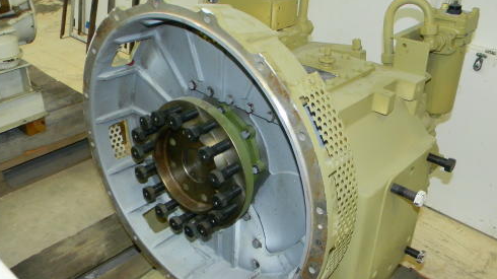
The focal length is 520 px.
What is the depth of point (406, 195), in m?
1.22
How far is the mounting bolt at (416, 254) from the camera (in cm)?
156.7
